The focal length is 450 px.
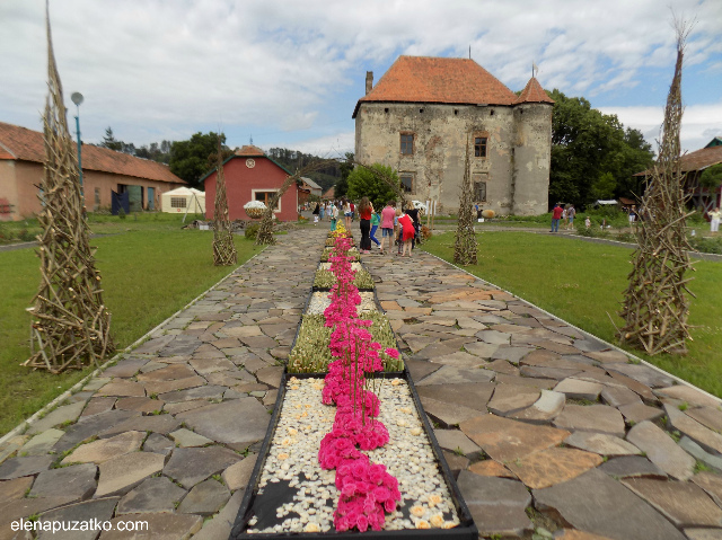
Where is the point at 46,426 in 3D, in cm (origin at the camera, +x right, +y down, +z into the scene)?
(-231, 115, 331)

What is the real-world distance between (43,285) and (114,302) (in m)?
3.23

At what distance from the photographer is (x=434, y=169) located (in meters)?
35.2

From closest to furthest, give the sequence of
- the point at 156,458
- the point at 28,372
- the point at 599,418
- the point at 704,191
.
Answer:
1. the point at 156,458
2. the point at 599,418
3. the point at 28,372
4. the point at 704,191

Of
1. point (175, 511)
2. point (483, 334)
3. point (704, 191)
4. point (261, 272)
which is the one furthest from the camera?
point (704, 191)

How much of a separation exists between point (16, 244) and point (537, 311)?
17.5 m

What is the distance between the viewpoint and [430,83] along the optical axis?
35.2 meters

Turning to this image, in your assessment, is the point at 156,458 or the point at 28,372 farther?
the point at 28,372

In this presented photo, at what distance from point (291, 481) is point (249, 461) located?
1.40 ft

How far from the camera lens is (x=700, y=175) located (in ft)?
105

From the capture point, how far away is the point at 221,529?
2283 millimetres

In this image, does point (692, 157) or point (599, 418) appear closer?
point (599, 418)

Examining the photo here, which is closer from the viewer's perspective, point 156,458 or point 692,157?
point 156,458

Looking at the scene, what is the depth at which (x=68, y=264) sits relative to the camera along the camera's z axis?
14.2 ft

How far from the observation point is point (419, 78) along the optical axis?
35375 mm

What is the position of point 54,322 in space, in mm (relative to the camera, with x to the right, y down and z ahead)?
(-2995, 519, 4398)

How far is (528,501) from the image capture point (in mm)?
2504

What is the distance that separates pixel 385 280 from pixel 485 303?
262 cm

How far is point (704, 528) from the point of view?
2303mm

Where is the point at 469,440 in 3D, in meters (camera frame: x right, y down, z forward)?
(0.76, 1.19, 3.15)

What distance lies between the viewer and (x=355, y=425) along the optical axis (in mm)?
2920

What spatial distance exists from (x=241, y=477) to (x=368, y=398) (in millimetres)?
1065

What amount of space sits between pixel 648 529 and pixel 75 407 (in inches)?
158
